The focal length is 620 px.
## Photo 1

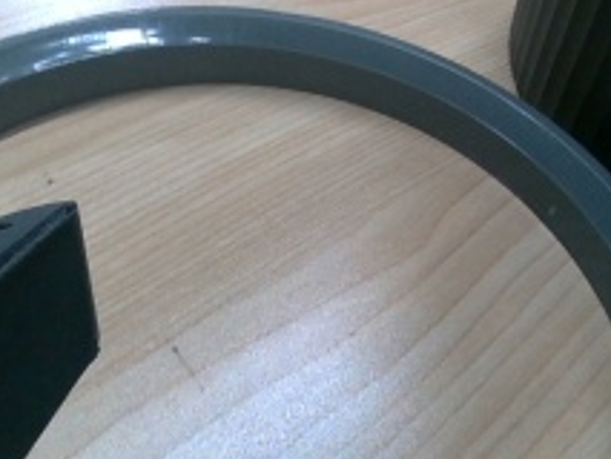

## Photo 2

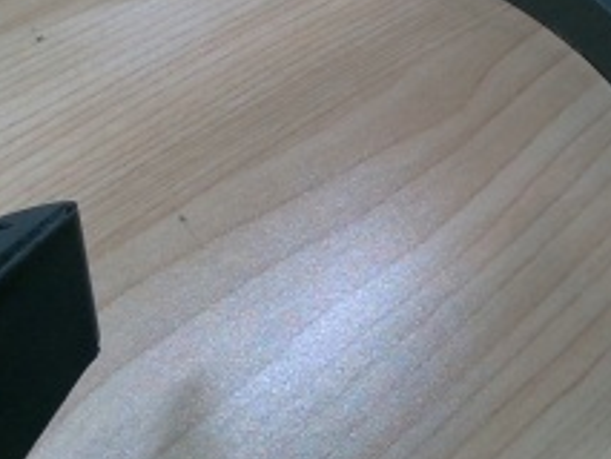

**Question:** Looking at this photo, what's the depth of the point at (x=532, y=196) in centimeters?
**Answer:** 14.6 centimetres.

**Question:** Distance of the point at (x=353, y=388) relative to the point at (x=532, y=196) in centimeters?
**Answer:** 6.3 centimetres.

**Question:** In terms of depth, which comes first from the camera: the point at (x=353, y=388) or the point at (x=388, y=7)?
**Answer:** The point at (x=353, y=388).

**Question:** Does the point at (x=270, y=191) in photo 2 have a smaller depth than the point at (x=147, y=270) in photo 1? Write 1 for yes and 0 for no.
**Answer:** 1

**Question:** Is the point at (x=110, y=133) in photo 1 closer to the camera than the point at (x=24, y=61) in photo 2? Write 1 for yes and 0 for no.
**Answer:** 0

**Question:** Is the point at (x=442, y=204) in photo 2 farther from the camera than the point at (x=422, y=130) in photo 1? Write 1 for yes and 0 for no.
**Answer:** 0

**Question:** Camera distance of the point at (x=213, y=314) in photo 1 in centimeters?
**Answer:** 17.2 centimetres.

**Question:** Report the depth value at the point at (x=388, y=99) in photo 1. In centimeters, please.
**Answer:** 20.9 centimetres.

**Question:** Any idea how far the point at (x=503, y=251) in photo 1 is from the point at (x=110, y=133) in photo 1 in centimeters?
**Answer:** 13.1 centimetres.

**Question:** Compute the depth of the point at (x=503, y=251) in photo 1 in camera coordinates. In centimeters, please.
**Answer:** 18.4 centimetres.

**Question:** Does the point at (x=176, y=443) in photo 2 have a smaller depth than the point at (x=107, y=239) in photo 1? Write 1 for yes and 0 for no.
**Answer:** 1

